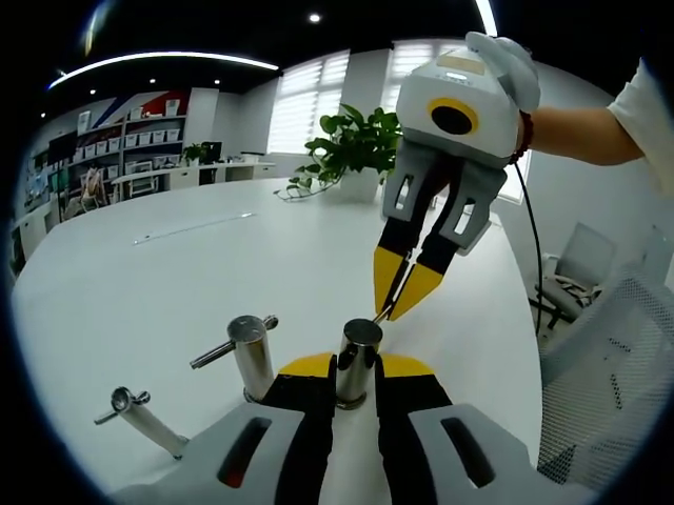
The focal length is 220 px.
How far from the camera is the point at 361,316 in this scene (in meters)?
0.21

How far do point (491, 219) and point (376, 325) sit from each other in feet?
4.32

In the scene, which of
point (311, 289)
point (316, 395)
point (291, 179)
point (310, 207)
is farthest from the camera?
point (291, 179)

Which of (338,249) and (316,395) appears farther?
(338,249)

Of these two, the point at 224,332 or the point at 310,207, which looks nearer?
the point at 224,332

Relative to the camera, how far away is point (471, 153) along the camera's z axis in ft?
0.37

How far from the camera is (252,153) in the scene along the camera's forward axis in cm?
342.3

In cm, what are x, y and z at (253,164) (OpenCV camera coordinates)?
(-141.5, -132.2, 277.3)

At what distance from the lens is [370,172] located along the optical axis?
705 mm

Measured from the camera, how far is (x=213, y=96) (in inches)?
131.10

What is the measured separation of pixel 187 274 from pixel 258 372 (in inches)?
7.88

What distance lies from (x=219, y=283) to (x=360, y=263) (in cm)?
19.4

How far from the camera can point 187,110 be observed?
3.00m

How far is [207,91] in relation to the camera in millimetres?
3150

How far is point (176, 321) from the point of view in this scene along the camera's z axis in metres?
0.15

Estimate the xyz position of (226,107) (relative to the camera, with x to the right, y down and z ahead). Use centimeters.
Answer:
(-295.2, -351.7, 375.5)

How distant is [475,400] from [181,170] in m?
3.00

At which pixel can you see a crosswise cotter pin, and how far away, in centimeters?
(226,348), 8.4 centimeters
